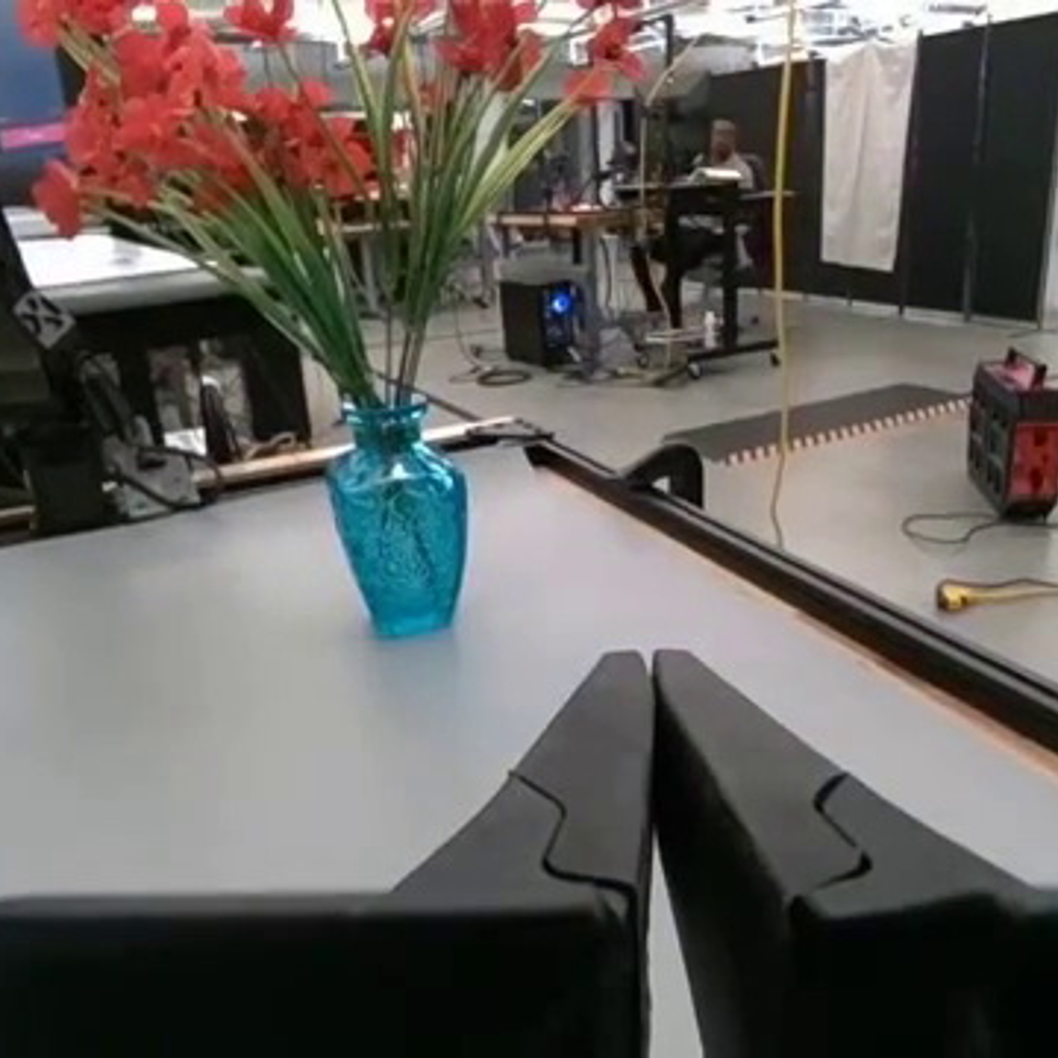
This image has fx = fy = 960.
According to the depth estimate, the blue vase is 51.9 cm from the camera.
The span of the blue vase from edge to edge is 7.1 cm.
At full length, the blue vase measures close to 12.9 cm.
